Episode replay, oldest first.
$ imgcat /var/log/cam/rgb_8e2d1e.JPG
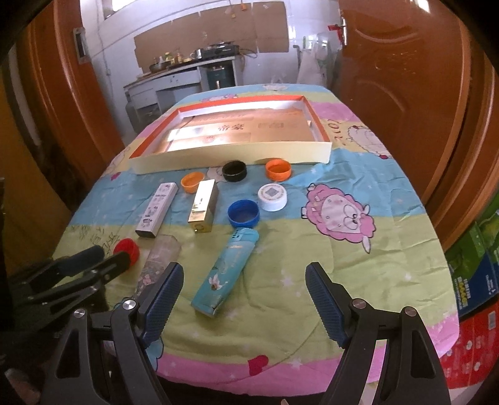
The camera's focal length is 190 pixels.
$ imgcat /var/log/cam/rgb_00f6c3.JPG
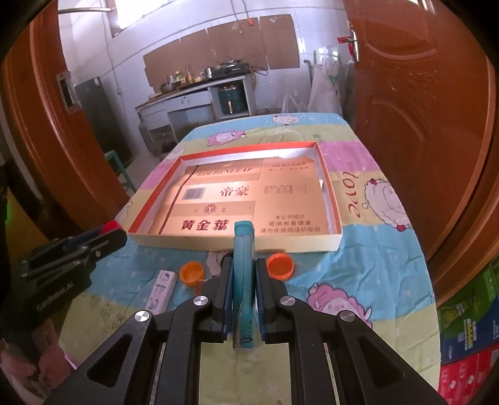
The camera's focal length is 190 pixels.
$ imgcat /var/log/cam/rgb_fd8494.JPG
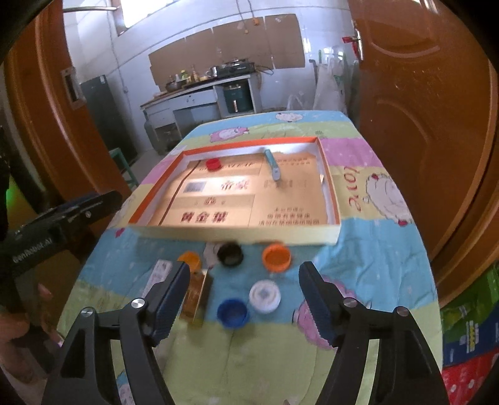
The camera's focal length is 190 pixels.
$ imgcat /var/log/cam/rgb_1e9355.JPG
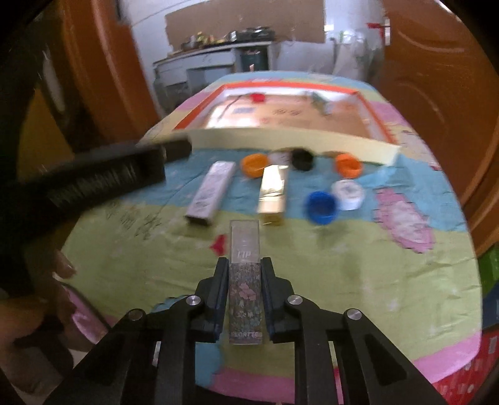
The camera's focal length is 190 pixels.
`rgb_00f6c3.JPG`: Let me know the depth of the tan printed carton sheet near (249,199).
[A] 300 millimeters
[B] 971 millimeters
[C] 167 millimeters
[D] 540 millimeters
[A]

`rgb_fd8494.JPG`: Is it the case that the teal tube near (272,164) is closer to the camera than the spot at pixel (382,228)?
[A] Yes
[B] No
[B]

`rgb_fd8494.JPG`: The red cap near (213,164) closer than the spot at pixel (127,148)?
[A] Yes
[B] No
[A]

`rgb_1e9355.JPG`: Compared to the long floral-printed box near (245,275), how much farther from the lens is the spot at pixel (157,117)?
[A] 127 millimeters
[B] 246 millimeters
[B]

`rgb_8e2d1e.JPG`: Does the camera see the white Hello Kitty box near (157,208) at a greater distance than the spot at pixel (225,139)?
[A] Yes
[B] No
[B]

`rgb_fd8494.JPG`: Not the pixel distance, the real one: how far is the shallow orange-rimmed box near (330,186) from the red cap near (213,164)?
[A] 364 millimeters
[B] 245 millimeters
[B]

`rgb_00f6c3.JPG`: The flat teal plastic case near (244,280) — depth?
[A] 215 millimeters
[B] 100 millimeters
[B]

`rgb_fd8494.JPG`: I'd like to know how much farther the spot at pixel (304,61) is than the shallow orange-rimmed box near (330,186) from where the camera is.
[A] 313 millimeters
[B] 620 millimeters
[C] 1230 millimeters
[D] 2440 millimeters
[C]

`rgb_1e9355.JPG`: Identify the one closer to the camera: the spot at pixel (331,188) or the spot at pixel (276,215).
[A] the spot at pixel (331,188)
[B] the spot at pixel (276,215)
[B]

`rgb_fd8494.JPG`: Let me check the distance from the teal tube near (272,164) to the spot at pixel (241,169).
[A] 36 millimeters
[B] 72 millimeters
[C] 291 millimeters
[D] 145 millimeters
[B]

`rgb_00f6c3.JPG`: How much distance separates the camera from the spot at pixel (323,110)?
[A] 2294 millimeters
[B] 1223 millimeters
[B]

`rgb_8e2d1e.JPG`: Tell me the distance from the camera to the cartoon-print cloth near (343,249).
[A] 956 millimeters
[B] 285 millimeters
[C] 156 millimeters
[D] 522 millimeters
[C]

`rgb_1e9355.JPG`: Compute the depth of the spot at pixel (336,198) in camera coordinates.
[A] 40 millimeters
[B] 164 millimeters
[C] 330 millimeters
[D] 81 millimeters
[B]

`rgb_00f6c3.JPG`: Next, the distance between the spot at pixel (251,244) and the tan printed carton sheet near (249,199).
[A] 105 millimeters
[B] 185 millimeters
[B]

